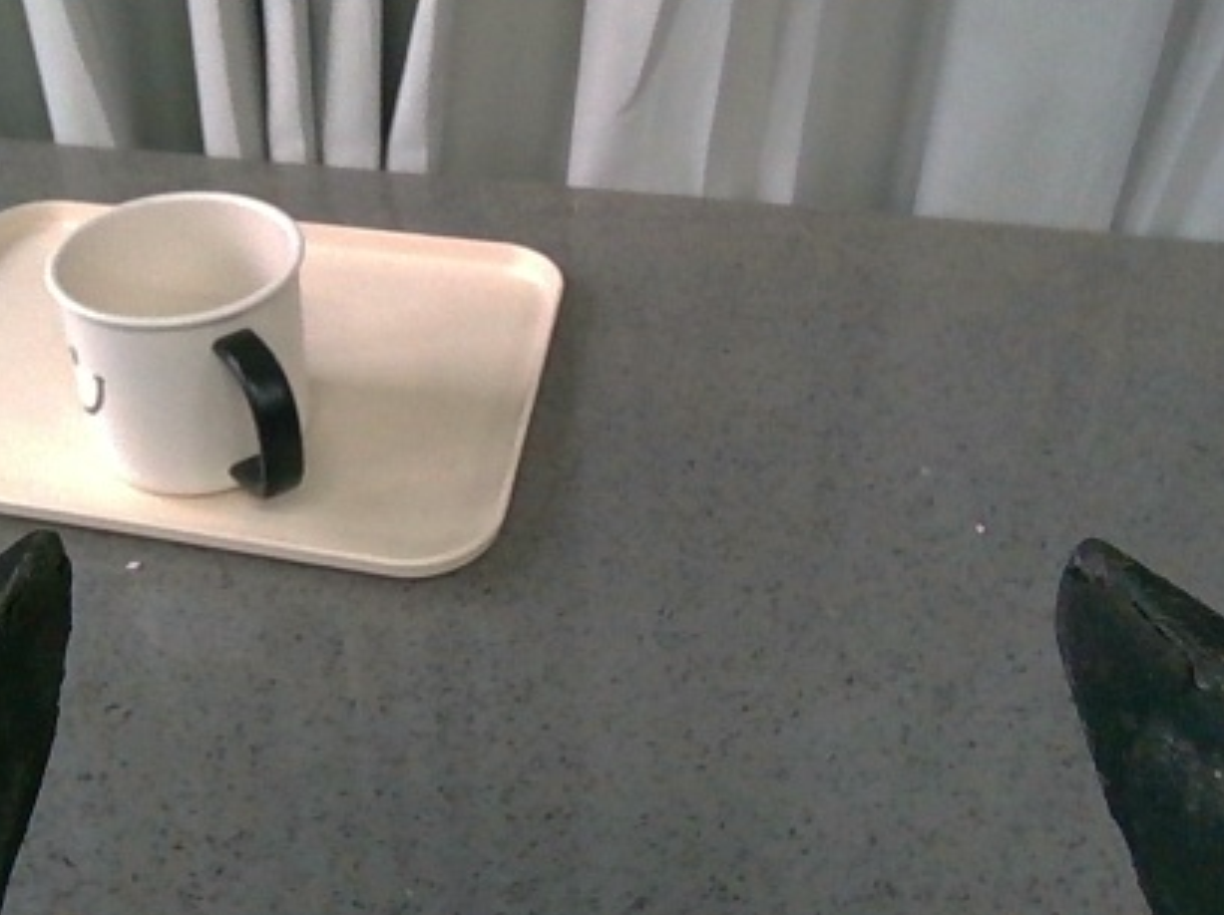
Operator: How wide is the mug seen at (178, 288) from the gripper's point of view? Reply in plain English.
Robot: The width across the mug seen at (178, 288) works out to 8.2 cm.
